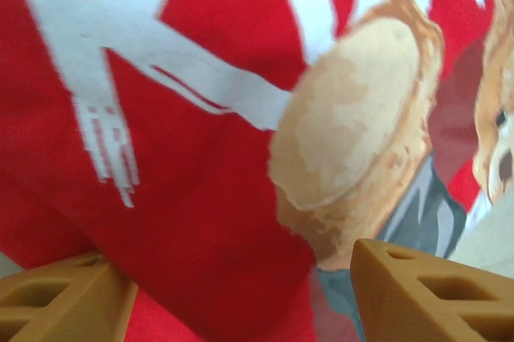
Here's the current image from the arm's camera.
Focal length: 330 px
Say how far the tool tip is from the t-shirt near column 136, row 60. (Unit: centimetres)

6.0 cm

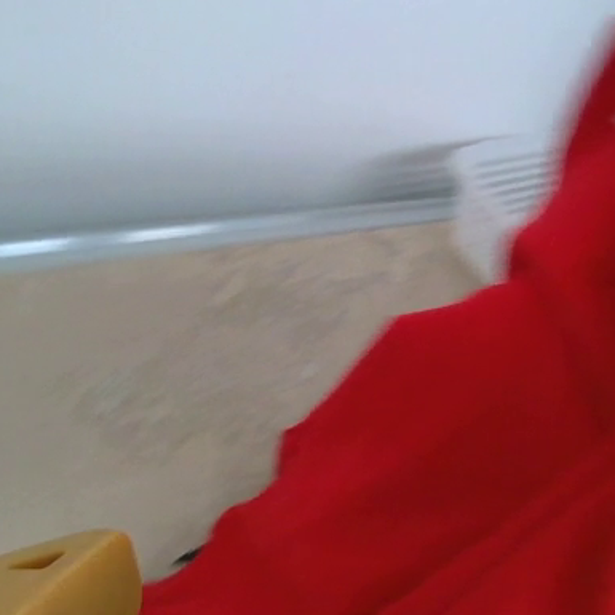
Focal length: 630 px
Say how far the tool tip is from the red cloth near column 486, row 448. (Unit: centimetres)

12.0 cm

